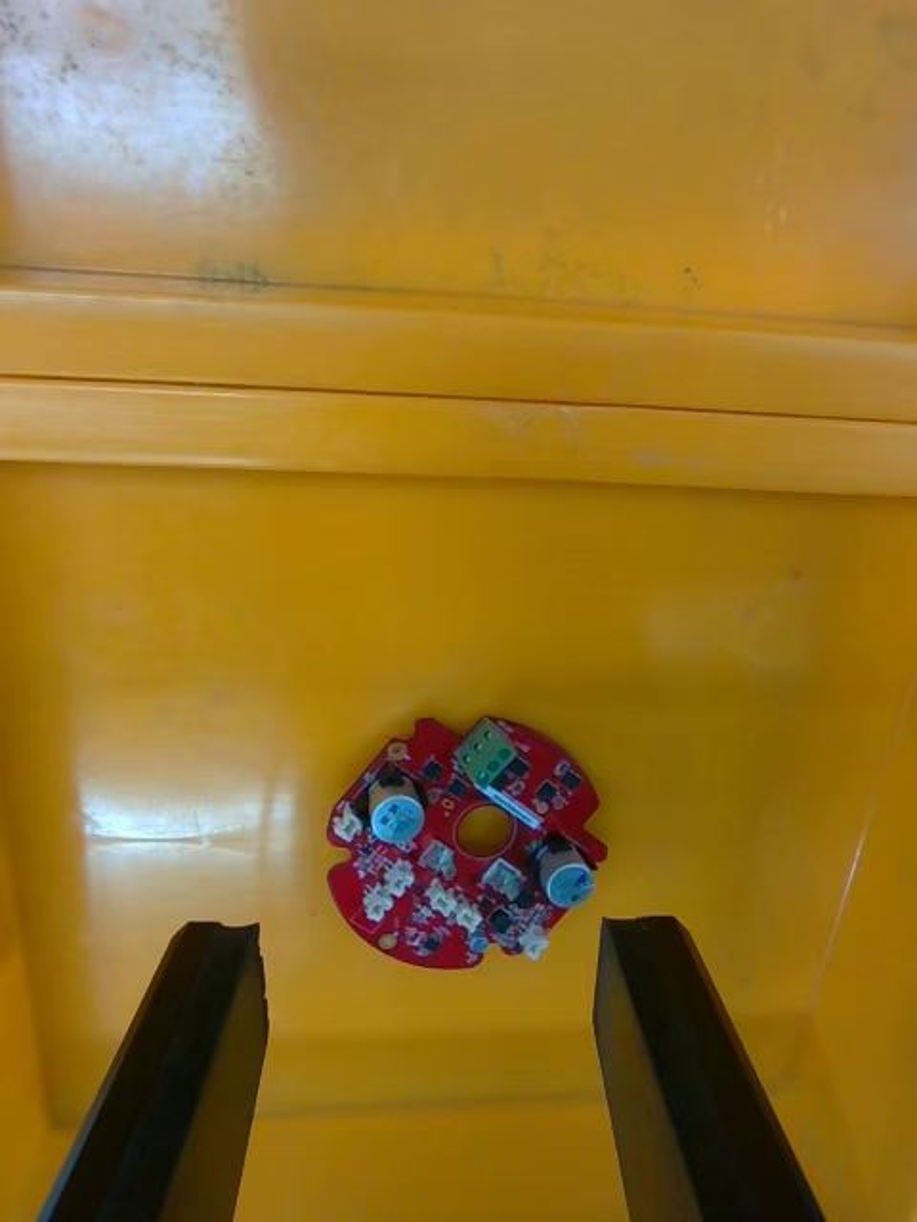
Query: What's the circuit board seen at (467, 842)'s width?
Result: 0.091 m.
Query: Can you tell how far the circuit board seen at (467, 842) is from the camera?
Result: 0.249 m.
